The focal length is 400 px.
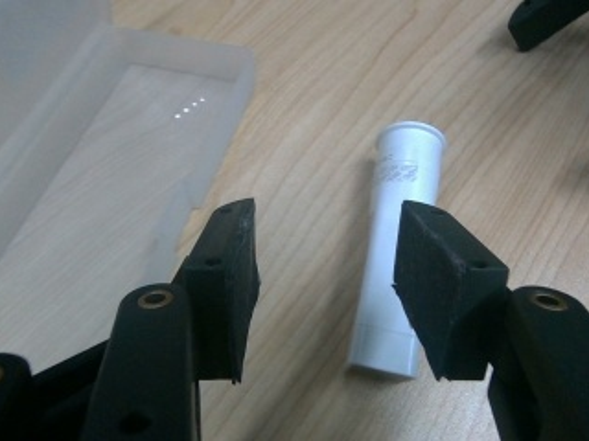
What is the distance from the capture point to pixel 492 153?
0.172 m

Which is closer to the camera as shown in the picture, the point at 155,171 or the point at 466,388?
the point at 466,388

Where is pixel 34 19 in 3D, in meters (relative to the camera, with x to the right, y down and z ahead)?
(-0.087, -0.067, 0.131)

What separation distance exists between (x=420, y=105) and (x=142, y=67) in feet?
0.453

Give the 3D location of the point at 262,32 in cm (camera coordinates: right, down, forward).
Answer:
(-1.7, -10.0, 21.2)

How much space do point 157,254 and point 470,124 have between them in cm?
14.6

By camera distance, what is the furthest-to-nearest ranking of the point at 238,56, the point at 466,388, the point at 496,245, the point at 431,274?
1. the point at 238,56
2. the point at 496,245
3. the point at 466,388
4. the point at 431,274

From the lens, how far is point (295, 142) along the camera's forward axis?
0.580ft

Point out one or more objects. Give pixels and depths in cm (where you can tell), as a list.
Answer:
- wooden table [508,118]: 18.0 cm
- clear plastic box [83,138]
- white plastic tube [387,276]

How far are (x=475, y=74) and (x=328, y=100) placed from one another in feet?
0.241

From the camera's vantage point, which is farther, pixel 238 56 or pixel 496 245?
pixel 238 56

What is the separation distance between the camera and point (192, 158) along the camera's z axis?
17.4cm

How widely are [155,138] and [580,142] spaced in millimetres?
187

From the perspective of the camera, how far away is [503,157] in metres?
0.170

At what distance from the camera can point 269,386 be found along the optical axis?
13.0 centimetres

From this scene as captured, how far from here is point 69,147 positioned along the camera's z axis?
17.7cm

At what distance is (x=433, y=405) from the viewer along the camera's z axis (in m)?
0.127

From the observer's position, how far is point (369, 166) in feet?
0.558
